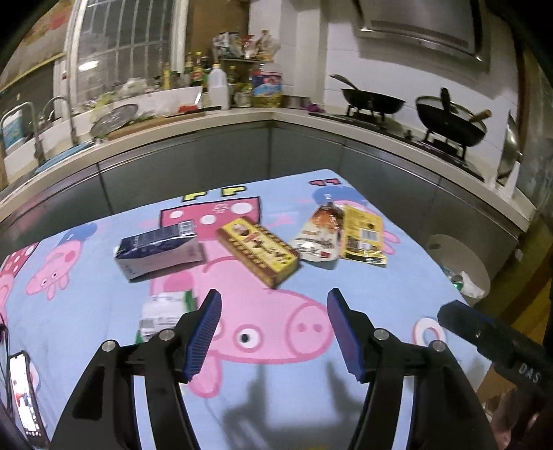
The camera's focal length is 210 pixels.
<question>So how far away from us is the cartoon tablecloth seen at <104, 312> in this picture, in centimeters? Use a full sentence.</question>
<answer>The depth of the cartoon tablecloth seen at <104, 312> is 21.4 cm.</answer>
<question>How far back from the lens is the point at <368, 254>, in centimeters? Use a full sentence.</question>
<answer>From where the picture was taken, the point at <368, 254> is about 31.7 cm away.</answer>
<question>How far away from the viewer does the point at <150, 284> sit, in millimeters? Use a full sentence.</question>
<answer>Along the camera's viewing axis, the point at <150, 284> is 261 mm out.</answer>
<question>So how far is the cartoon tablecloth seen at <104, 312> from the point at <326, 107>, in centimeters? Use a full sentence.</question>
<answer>In the real scene, the cartoon tablecloth seen at <104, 312> and the point at <326, 107> are separated by 148.2 cm, point to point.</answer>
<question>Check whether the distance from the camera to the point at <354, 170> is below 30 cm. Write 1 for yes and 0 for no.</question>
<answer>0</answer>
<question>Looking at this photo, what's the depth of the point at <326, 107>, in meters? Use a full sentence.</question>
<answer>From the lens, the point at <326, 107> is about 1.177 m away.</answer>
